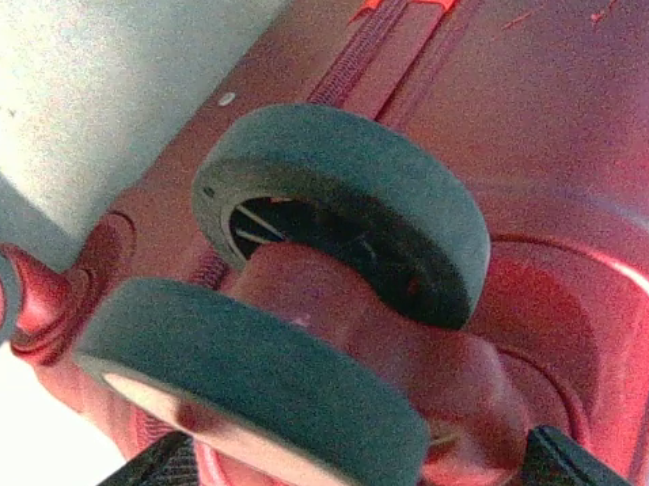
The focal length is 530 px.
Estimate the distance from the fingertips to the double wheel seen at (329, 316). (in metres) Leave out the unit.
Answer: 0.028
